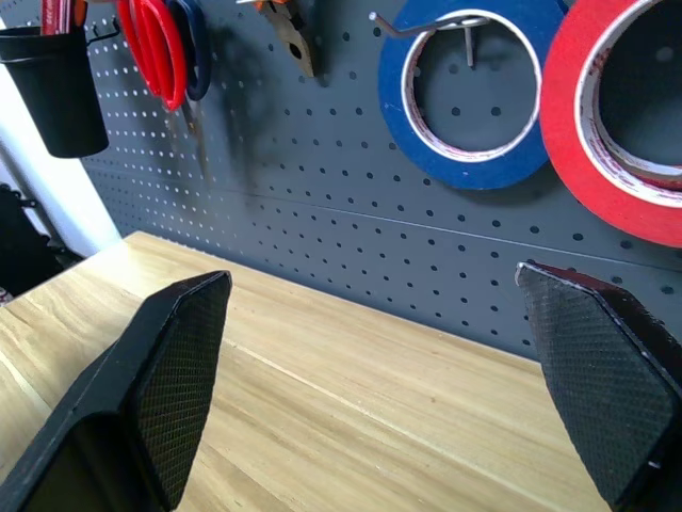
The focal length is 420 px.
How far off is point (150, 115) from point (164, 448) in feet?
1.640

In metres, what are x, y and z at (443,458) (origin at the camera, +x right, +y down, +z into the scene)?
(0.070, 0.133, 0.269)

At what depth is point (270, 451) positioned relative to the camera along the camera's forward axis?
297 mm

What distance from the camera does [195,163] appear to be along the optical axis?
0.482 metres

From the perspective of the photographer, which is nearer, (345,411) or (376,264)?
(345,411)

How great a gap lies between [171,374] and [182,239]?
1.942 feet

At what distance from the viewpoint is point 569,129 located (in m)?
0.185

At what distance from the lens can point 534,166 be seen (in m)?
0.224

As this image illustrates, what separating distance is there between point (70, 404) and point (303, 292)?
0.399 m

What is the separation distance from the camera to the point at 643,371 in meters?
0.062

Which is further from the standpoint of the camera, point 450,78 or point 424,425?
point 424,425

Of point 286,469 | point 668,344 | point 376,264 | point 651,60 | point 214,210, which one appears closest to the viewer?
point 668,344

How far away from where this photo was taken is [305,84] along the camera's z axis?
0.317 meters

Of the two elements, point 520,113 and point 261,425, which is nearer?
point 520,113

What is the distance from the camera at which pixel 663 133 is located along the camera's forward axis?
18.6 centimetres

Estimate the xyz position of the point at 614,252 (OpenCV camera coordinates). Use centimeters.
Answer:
(16.2, 0.0, 24.0)

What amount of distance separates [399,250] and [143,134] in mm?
371

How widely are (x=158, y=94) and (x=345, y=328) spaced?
0.846ft

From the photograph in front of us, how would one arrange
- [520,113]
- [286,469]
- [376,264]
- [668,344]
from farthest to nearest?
[376,264]
[286,469]
[520,113]
[668,344]

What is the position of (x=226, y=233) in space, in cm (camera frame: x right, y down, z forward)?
(-13.6, -2.4, 52.6)

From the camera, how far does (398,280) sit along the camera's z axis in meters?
0.375

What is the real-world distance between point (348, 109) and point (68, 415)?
11.13 inches

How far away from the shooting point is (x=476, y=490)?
24.8cm
